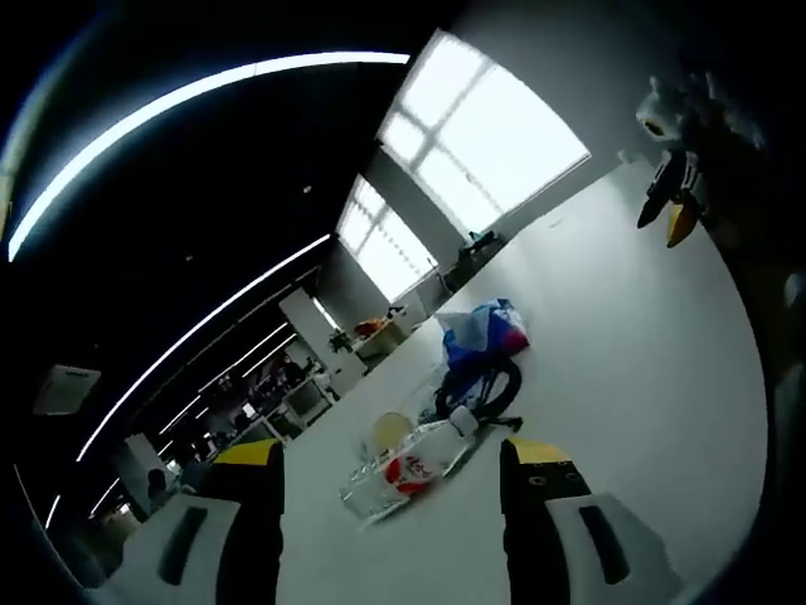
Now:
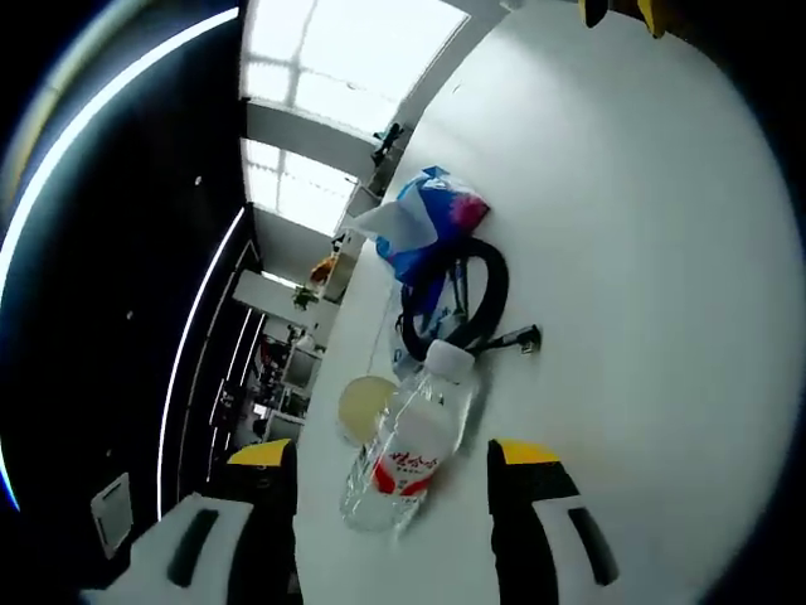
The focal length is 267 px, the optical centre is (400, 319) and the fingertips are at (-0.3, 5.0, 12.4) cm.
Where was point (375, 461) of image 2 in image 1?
[394, 457]
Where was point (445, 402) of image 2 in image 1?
[450, 443]
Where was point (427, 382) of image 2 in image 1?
[445, 427]
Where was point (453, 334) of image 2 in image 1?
[472, 409]
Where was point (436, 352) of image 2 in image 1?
[460, 411]
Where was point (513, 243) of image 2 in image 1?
[533, 373]
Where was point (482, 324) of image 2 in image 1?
[492, 410]
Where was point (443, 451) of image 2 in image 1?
[438, 470]
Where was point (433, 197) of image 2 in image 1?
[496, 322]
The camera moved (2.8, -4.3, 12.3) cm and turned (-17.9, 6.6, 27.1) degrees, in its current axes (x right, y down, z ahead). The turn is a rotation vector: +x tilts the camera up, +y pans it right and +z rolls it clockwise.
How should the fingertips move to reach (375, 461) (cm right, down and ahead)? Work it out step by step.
Match in image 1: (394, 457)
Lens distortion: small
Corrected for the turn = (394, 457) rotated by (17.9, -6.6, -27.1) degrees = (405, 362)
Disparity in y = 362 - 461 = -99 px
Pixels from centre = 362 - 319 = 43 px
Depth = (focal length * move down - pixels from centre * move ahead) / disparity = (267 * (-4.3) - 43 * 12.3) / (-99) = (-1148.1 - 528.9) / (-99) = -1677 / (-99) = 16.9 cm
Right of the camera: about -1.7 cm
Down from the camera: about 10.0 cm
From the fingertips = (right, down, depth) - fingertips = (-1.7, 10.0, 16.9) - (-0.3, 5.0, 12.4) = (-1.4, 5.0, 4.5) cm
Would the fingertips close on that exact spot? no
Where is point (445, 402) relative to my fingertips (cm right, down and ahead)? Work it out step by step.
Match in image 1: (450, 443)
Lens distortion: too large to triangulate
Estimated depth: about 18.6 cm
Right of the camera: about 3.3 cm
Down from the camera: about 6.0 cm
From the fingertips = (right, down, depth) - fingertips = (3.3, 6.0, 18.6) - (-0.3, 5.0, 12.4) = (3.6, 1.0, 6.2) cm
Would the fingertips close on that exact spot? no
